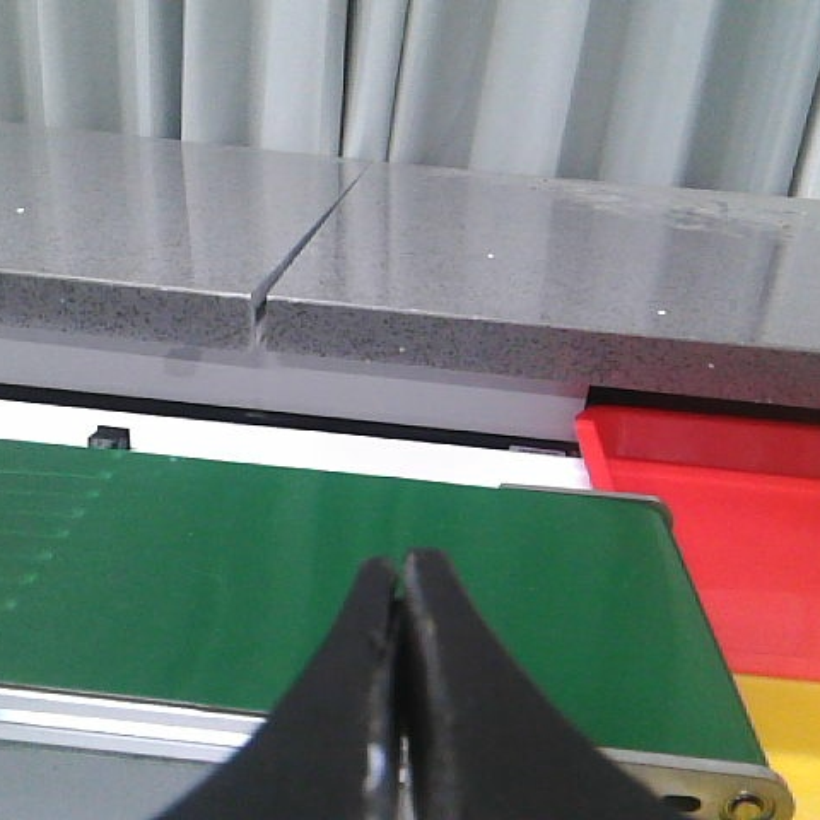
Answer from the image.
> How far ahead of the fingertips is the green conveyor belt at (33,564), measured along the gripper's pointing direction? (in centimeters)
About 17.2 cm along the axis.
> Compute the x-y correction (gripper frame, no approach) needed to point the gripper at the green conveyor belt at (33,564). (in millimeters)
It's 138 mm to the left and 100 mm down in the gripper's frame.
